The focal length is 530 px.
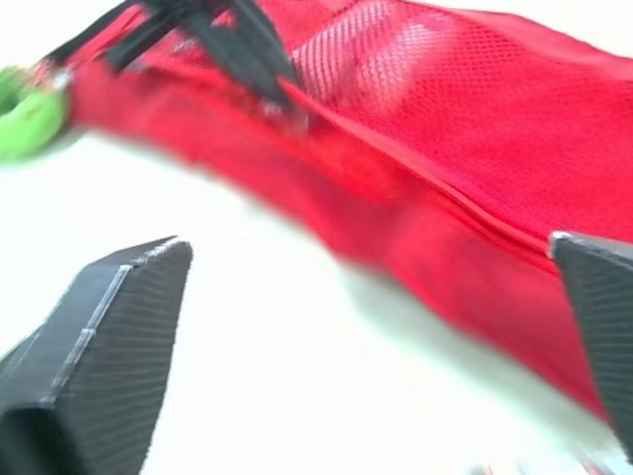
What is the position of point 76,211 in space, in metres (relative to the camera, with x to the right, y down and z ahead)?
(-0.133, -0.014, 0.287)

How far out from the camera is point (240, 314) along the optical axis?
0.754 ft

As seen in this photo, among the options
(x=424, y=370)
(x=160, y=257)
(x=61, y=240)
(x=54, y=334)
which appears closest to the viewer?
(x=54, y=334)

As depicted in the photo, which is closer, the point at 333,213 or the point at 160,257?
the point at 160,257

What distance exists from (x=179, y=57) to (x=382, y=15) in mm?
122

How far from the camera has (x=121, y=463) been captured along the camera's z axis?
70 millimetres

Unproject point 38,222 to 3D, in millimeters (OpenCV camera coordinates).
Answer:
(-153, -8, 287)

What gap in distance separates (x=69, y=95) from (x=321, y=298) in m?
0.222

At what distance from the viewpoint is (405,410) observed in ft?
0.633

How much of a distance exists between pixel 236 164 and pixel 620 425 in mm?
232

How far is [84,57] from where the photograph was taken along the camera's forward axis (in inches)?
13.27

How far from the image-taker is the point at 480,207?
21.7 centimetres

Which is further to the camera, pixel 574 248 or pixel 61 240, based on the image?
pixel 61 240

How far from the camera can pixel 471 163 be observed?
0.247 m

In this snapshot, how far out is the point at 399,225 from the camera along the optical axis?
23.4 cm

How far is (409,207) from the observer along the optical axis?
23.4cm

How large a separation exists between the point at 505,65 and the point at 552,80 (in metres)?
0.025

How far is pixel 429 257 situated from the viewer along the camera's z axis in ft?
0.723

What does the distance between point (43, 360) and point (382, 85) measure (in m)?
0.245

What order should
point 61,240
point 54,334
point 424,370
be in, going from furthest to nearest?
point 61,240, point 424,370, point 54,334

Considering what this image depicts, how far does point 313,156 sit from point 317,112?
0.022m

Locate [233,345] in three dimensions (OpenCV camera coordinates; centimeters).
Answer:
(-3.5, 4.5, 22.1)

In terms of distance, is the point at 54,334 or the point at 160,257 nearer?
the point at 54,334
